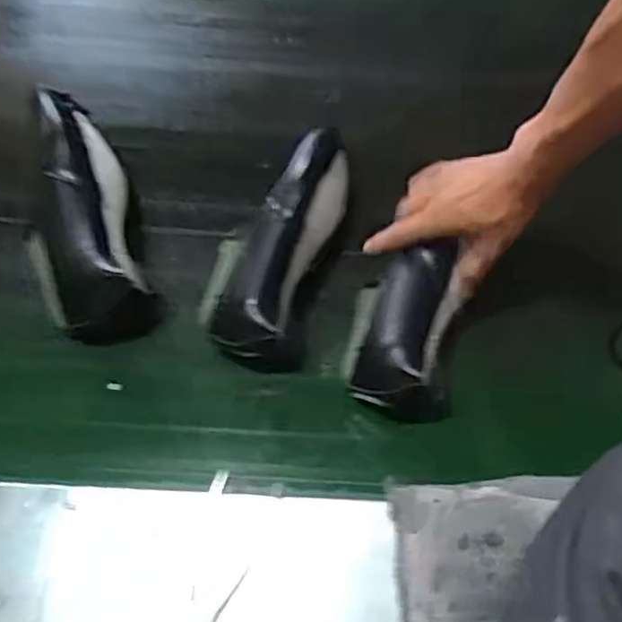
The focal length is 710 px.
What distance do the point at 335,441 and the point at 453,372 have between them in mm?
132

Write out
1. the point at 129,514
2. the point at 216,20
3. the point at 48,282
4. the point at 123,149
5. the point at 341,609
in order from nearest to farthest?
the point at 341,609
the point at 129,514
the point at 48,282
the point at 123,149
the point at 216,20

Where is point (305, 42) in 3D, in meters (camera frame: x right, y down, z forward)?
(0.000, -0.322, 0.935)

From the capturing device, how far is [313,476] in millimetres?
655

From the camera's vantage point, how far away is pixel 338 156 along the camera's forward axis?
0.770 meters

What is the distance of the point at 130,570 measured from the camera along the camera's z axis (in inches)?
23.38

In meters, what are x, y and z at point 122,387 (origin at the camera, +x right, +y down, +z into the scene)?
(-0.181, 0.080, 0.717)

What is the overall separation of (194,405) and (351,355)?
16.3cm

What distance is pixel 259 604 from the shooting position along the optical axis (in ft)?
1.855

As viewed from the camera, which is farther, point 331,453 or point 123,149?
point 123,149

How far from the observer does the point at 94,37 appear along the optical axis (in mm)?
959

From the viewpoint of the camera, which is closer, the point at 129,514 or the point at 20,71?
the point at 129,514

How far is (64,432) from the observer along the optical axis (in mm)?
689

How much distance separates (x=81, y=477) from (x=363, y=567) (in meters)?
0.281

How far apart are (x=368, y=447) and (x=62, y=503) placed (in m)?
0.274

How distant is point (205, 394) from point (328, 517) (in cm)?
18.7

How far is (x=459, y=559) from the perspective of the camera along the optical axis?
1.641 feet

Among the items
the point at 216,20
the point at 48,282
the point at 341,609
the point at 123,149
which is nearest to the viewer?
the point at 341,609

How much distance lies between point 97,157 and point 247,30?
27.7 cm

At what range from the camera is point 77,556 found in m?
0.606

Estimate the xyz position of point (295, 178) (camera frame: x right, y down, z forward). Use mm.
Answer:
(-11, -125, 731)

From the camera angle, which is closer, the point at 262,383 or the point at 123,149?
the point at 262,383

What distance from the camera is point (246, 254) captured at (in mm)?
721
